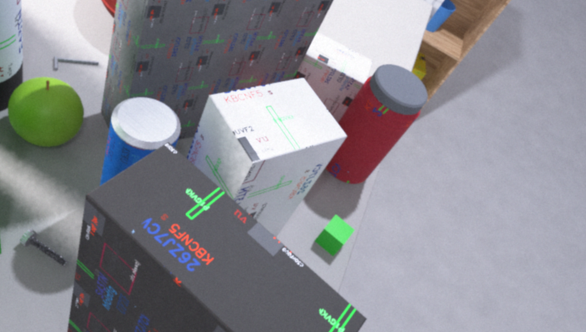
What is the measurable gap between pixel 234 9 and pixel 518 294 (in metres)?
1.342

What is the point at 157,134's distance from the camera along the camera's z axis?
39.3 centimetres

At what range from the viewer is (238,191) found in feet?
1.301

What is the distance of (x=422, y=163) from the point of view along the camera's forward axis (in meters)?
1.687

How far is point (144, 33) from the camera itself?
42.4cm

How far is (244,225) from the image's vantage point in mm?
288

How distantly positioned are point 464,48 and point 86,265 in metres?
1.476

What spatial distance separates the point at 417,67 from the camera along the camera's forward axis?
168.7 centimetres

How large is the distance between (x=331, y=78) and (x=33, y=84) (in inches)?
12.43

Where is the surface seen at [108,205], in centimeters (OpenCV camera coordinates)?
(-9.5, 2.0, 26.3)

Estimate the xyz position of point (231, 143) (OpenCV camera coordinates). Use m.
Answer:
(-0.046, -0.017, 0.386)

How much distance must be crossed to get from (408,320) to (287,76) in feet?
2.983

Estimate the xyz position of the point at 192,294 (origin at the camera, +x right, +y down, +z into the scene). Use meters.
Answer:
(-0.049, 0.063, 0.252)

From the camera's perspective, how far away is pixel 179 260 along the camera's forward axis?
0.853 feet

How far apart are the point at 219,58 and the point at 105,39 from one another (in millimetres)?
208

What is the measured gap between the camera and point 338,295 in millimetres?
283

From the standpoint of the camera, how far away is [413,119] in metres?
0.553

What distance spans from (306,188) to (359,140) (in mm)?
127
